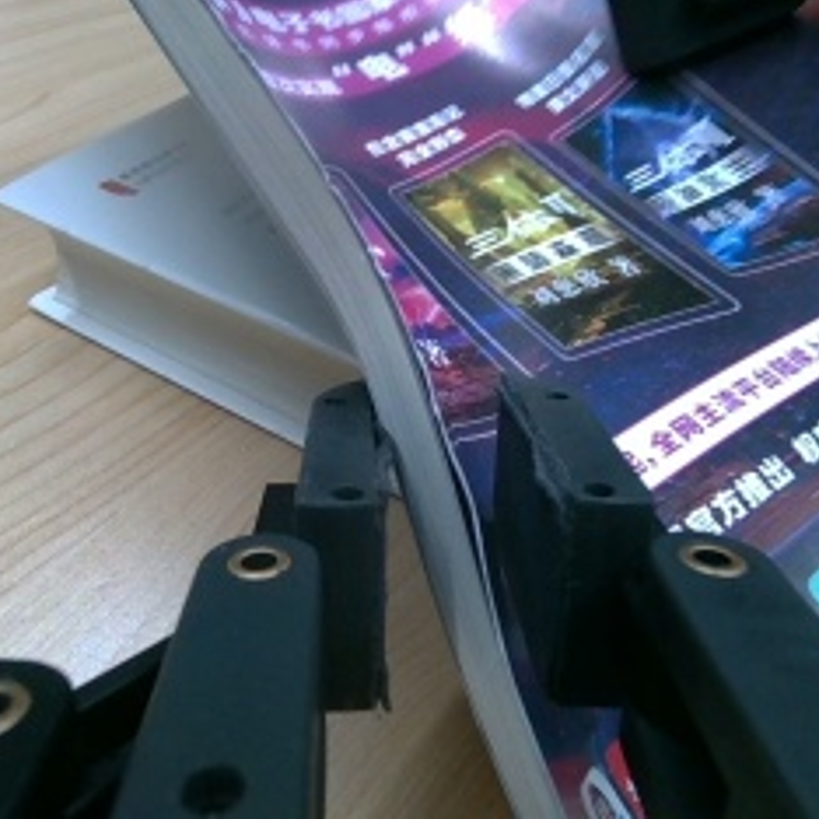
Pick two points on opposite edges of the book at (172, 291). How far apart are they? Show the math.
Real span ≈ 8.5 cm
Opposite edges: (79, 149), (264, 430)
Apparent span = sqrt((264 - 79)^2 + (430 - 149)^2) = 336 px
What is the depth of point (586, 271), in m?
0.150
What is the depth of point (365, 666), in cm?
8.0
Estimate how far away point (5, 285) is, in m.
0.209
